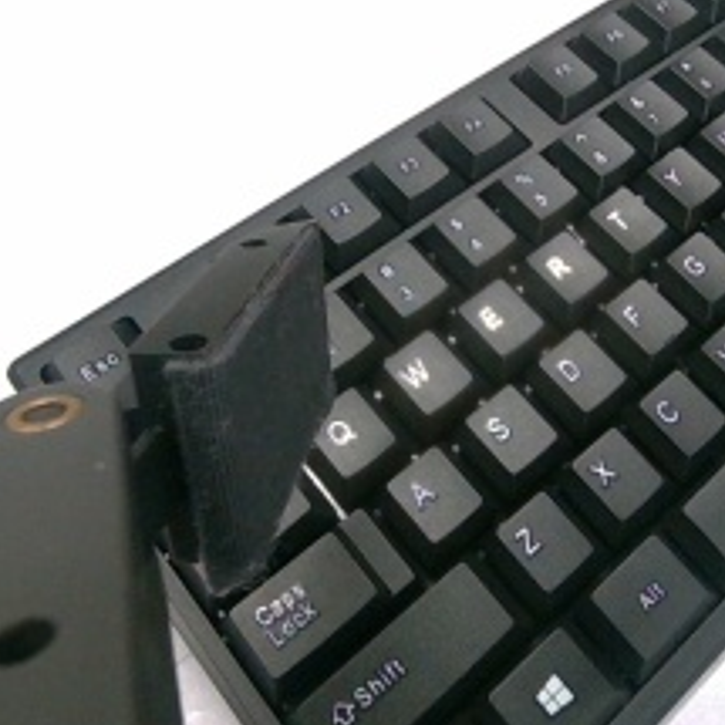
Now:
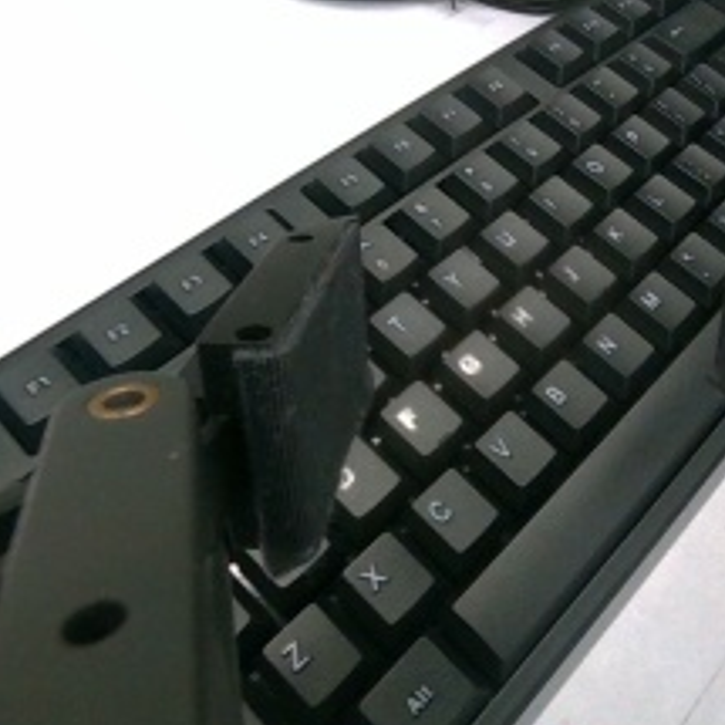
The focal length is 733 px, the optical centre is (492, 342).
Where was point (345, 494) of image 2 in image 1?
[571, 388]
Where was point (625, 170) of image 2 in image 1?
out of view
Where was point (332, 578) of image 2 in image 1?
[555, 471]
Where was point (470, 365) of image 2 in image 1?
[694, 268]
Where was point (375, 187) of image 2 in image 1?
[589, 78]
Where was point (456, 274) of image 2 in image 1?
[677, 173]
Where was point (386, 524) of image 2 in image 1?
[607, 422]
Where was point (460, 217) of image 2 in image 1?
[678, 114]
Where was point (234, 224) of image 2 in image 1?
[445, 110]
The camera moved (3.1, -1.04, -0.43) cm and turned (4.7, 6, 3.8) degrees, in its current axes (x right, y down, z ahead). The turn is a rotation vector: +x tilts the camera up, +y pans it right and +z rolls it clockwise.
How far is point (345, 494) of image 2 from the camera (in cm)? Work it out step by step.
In image 1: (571, 388)
Lens distortion: small
Without the rotation = (571, 388) rotated by (-4.7, -6, -3.8) degrees = (499, 446)
Parallax in x = 499 - 345 = 154 px
Pixels from centre = 499 - 492 = 7 px
Depth = (focal length * move right - pixels from centre * move ahead) / parallax = (733 * 3.1 - 7 * (-0.43)) / 154 = (2272.3 - (-3.01)) / 154 = 2275.31 / 154 = 14.8 cm
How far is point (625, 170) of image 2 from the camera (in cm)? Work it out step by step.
In image 1: out of view, so can't triangulate
Estimated depth ≈ 20.4 cm
